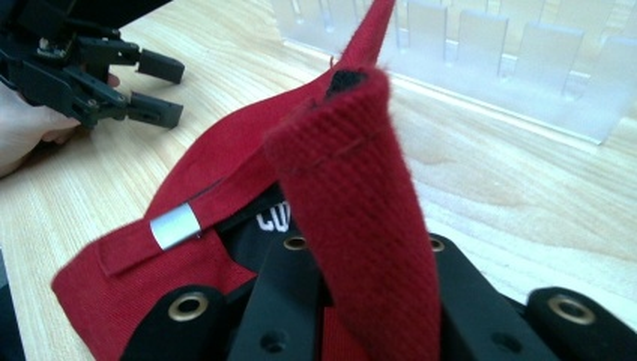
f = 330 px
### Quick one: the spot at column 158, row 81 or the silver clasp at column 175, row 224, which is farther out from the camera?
The spot at column 158, row 81

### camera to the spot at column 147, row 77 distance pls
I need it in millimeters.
358 mm

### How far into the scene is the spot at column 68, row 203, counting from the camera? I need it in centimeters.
26.0 cm

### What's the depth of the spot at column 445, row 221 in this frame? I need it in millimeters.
191 mm

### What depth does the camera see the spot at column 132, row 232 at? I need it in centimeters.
19.1 cm

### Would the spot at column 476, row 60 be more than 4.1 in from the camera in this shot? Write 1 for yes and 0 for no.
1

